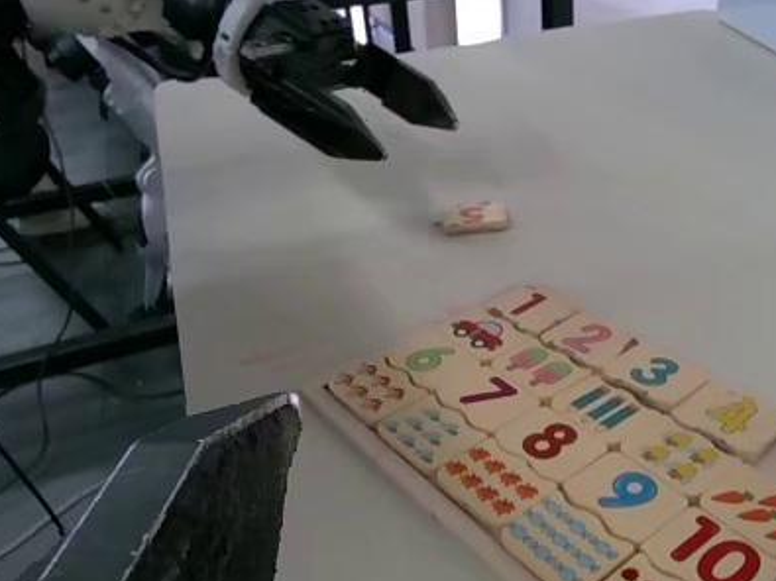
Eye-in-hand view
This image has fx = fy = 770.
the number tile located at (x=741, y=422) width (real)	1.4 inches
